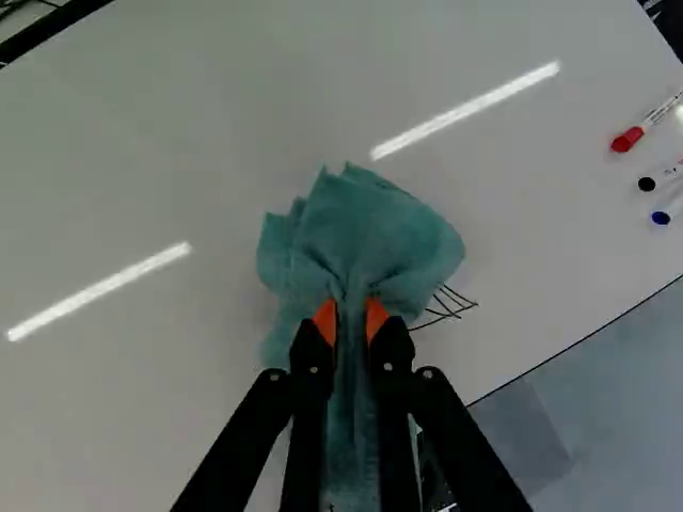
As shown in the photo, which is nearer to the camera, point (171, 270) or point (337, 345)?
point (337, 345)

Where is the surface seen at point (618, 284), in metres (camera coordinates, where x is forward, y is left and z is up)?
(0.259, -0.280, -0.019)

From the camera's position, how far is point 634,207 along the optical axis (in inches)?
10.38

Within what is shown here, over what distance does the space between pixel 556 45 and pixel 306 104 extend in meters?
0.291

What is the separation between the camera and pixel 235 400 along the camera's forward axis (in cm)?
25.1

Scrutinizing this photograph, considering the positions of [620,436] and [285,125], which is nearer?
[285,125]

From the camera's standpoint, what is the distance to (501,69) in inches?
10.83

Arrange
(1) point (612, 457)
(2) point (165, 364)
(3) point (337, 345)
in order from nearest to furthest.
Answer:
(3) point (337, 345), (2) point (165, 364), (1) point (612, 457)

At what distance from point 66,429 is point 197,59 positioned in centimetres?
41.6

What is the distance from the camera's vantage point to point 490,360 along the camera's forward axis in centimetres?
25.4

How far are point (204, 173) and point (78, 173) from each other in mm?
141

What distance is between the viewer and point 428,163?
0.268 m

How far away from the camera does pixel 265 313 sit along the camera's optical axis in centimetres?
25.7

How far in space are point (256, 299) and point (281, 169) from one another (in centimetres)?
13.8

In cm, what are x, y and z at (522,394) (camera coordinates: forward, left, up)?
(97.8, -67.0, -49.9)

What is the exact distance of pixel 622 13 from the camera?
27.9 cm

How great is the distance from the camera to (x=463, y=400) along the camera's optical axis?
25.2cm
